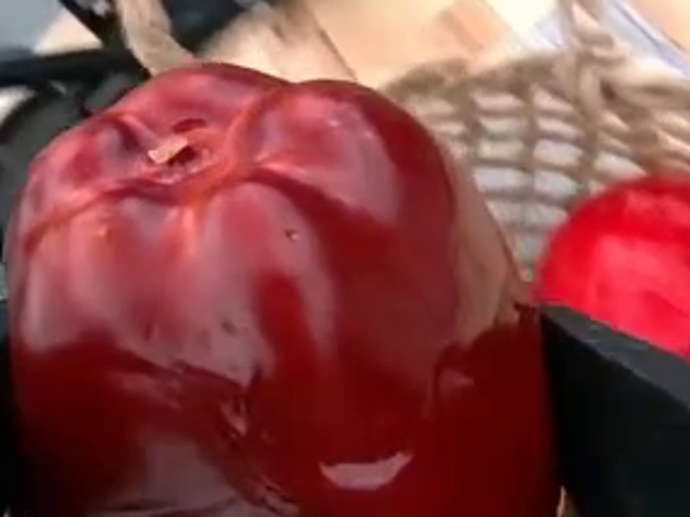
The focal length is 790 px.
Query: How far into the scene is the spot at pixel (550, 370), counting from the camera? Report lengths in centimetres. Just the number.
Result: 10.6
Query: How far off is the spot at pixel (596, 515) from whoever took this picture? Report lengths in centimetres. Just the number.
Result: 9.9
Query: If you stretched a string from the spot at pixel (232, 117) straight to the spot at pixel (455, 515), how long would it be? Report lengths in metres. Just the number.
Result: 0.048
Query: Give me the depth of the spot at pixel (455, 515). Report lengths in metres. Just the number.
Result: 0.085
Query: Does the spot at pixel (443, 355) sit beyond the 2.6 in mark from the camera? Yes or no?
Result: yes
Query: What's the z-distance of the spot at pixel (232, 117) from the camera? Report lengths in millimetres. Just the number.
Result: 88
